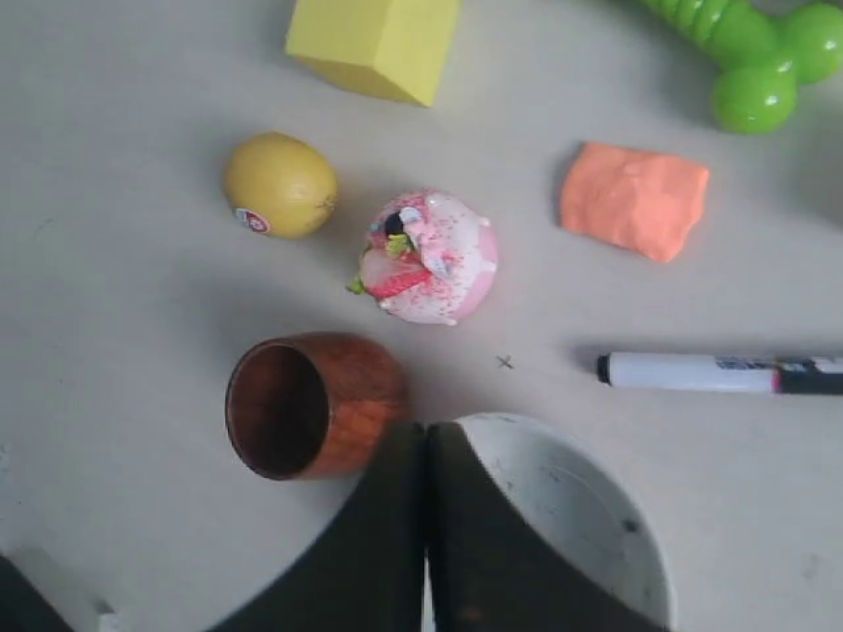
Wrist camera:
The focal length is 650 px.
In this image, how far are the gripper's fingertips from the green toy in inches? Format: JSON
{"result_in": 9.3}
